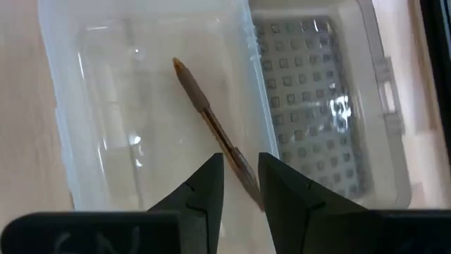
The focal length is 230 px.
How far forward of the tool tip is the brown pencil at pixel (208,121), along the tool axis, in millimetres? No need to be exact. 88 mm.
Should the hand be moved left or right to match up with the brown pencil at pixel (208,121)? Left.
